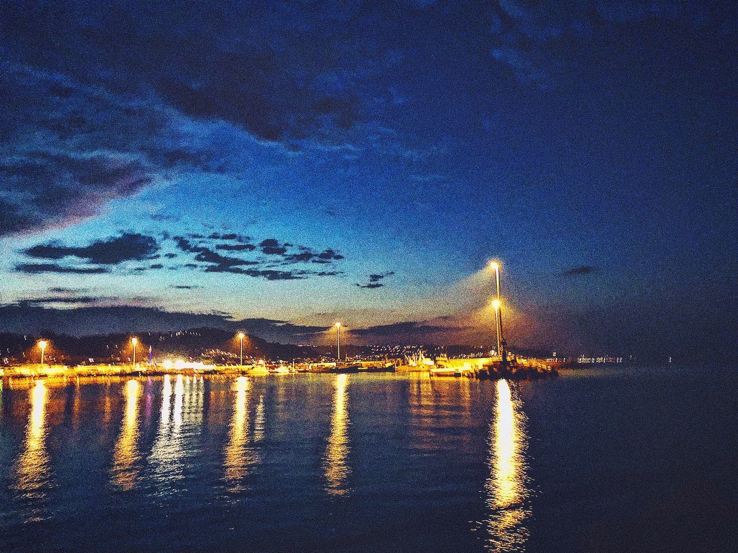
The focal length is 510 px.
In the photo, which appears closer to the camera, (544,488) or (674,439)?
(544,488)

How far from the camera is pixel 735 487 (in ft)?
53.4

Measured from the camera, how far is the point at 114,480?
17.8 m

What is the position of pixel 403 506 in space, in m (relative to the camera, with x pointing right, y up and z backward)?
(0.98, -6.57, -14.59)

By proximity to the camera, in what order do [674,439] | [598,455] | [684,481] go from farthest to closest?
[674,439], [598,455], [684,481]

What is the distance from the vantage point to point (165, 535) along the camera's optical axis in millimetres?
12438

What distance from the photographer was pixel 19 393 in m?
78.8

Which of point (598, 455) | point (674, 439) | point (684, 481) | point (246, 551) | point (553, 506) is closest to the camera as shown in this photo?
point (246, 551)

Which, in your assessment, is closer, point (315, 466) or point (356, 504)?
point (356, 504)

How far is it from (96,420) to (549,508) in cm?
3240

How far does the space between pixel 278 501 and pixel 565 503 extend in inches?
329

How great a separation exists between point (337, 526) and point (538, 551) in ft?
15.9

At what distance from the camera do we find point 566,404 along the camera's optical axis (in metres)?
47.8

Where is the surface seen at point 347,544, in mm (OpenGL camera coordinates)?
(-497, -6159, -11727)

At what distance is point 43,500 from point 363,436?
14.8 metres

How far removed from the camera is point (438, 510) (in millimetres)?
14055

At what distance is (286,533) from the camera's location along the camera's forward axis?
12.5 meters

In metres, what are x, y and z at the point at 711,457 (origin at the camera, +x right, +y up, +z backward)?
(14.49, -7.65, -21.59)

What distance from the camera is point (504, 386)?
260 ft

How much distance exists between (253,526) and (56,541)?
4.61m

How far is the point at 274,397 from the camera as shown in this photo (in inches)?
2304

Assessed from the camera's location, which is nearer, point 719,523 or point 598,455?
point 719,523

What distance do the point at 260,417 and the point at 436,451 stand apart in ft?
59.5
